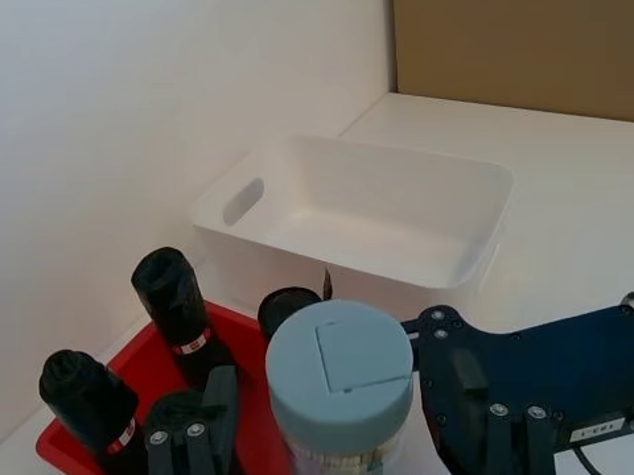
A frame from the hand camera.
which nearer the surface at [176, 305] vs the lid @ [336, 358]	the lid @ [336, 358]
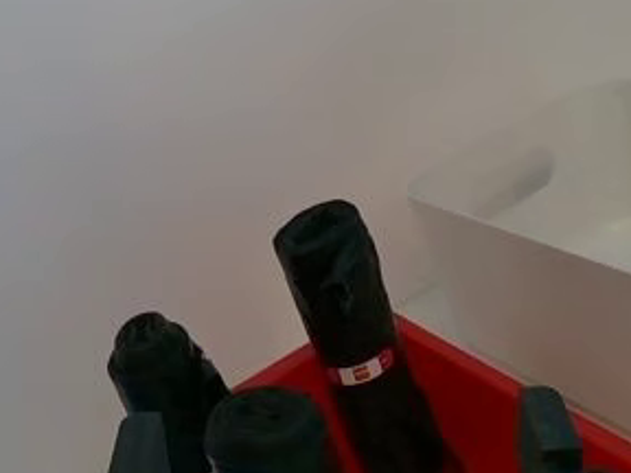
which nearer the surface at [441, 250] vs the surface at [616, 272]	the surface at [616, 272]
